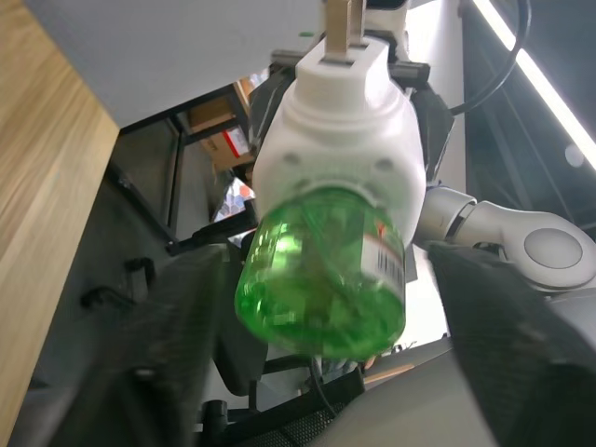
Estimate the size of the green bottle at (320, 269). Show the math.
Physical size ≈ 4.4 cm
Opposite edges: (320, 189), (320, 355)
Size in the image = 355 − 189 = 166 px
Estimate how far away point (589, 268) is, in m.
0.28
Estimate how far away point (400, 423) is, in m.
0.25
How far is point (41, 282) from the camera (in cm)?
27.9
